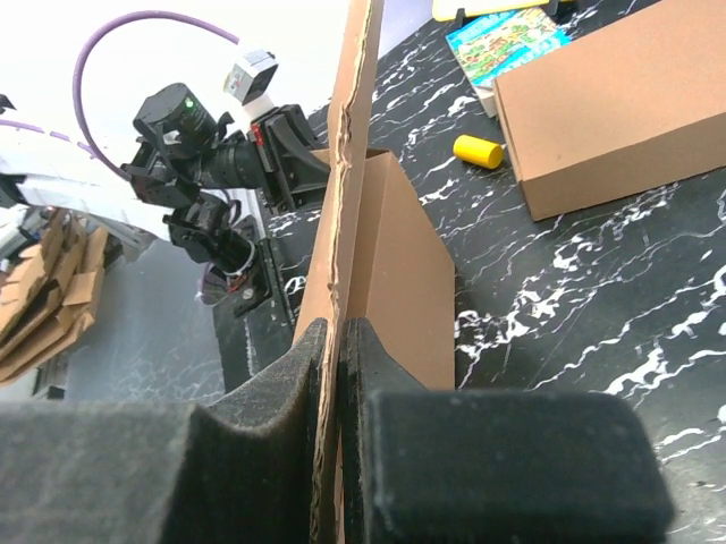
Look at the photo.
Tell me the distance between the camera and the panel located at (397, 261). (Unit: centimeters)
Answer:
36.3
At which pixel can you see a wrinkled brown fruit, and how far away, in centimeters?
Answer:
Not in this picture.
